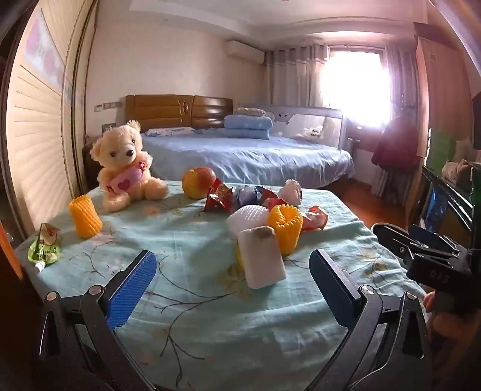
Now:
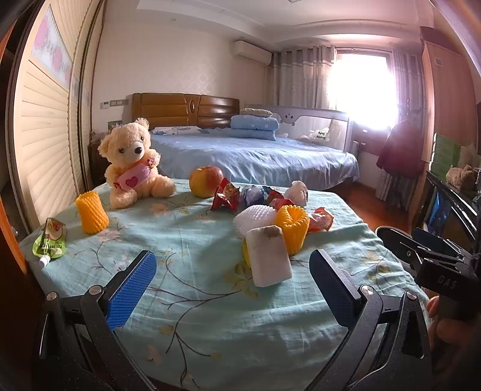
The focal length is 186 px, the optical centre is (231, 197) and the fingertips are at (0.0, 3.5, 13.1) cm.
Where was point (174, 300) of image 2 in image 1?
[167, 303]
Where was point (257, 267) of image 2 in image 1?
[250, 269]
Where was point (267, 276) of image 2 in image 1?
[260, 277]
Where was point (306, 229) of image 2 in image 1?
[299, 228]
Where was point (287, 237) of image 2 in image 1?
[280, 237]
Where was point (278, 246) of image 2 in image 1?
[271, 247]
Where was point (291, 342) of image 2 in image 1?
[286, 344]
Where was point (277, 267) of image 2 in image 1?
[270, 268]
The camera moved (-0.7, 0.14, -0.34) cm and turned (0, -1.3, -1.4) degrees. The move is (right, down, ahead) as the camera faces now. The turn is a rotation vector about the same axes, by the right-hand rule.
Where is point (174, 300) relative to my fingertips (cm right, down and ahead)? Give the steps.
In image 1: (167, 303)
Lens distortion: too large to triangulate
Depth ≈ 20.1 cm
Right of the camera ≈ -7.1 cm
Down from the camera ≈ 12.9 cm
Offset = (right, down, depth) - fingertips = (-7.1, 12.9, 20.1) - (0.0, 3.5, 13.1) = (-7.1, 9.4, 7.0) cm
Is that point where the fingertips would close? no
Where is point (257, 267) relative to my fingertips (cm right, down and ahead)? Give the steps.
In image 1: (250, 269)
Lens distortion: small
With the camera's turn undone = (250, 269) rotated by (0, 1.3, 1.4) degrees = (253, 270)
Parallax in x = 253 - 257 = -4 px, too small to triangulate
Depth ≈ 22.3 cm
Right of the camera ≈ 3.3 cm
Down from the camera ≈ 8.9 cm
Offset = (right, down, depth) - fingertips = (3.3, 8.9, 22.3) - (0.0, 3.5, 13.1) = (3.3, 5.4, 9.2) cm
Is that point where the fingertips would close? no
